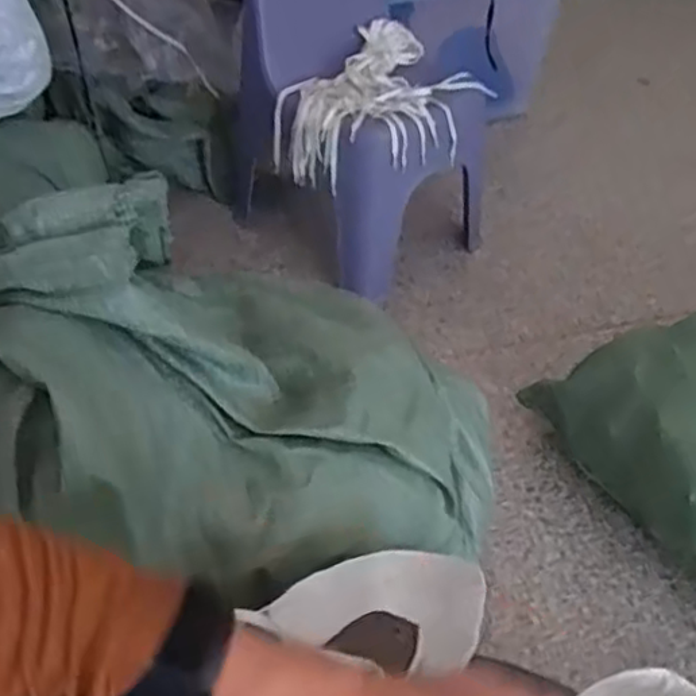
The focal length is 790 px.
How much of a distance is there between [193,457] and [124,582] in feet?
1.002

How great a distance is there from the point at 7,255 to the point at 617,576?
2.804 ft

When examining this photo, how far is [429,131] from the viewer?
130.2cm

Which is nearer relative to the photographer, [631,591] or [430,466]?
[430,466]

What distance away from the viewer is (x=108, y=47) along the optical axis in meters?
1.671

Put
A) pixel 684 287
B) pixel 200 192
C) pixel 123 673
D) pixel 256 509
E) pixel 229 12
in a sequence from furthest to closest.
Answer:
pixel 229 12
pixel 200 192
pixel 684 287
pixel 256 509
pixel 123 673

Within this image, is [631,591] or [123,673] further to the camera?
[631,591]

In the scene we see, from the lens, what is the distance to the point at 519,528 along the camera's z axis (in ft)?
3.619

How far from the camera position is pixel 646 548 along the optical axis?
107.8cm

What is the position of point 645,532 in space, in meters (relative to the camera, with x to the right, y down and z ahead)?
(0.418, 0.259, 1.091)

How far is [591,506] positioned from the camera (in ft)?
3.728

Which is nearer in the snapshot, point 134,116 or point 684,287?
point 684,287

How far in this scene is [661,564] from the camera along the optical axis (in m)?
1.060

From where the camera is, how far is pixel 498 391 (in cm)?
128.8

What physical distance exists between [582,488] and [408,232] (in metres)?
0.724

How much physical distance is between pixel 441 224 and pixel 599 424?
0.695 metres

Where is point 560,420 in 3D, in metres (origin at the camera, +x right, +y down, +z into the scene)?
(0.310, 0.105, 1.143)

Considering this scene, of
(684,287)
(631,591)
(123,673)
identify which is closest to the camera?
(123,673)

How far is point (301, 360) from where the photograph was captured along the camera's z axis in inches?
28.77

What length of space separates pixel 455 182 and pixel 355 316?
2.926 ft

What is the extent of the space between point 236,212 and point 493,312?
1.864ft

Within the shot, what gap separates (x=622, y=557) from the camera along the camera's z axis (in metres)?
1.075

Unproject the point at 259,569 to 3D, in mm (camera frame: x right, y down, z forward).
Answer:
(-70, 177, 627)
